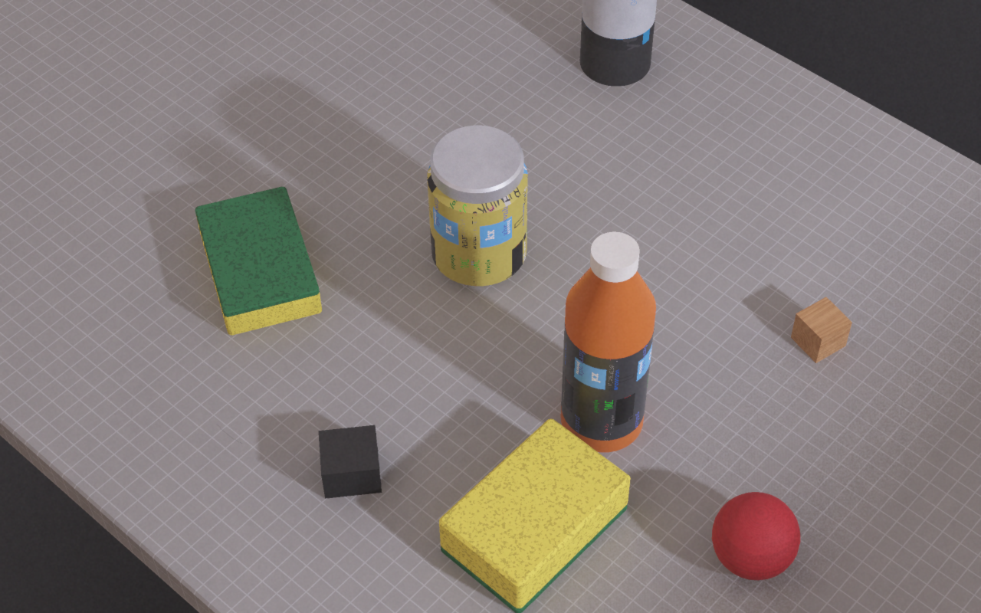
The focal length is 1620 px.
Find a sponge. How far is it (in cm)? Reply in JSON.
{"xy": [534, 515], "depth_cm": 104.8}
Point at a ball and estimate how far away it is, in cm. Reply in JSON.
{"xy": [756, 535], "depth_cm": 102.1}
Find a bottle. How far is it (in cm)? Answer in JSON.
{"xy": [608, 347], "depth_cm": 103.0}
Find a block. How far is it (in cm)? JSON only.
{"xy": [349, 461], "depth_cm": 108.6}
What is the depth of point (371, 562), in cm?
107.2
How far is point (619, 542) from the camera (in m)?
1.08
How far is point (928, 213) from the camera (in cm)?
126.0
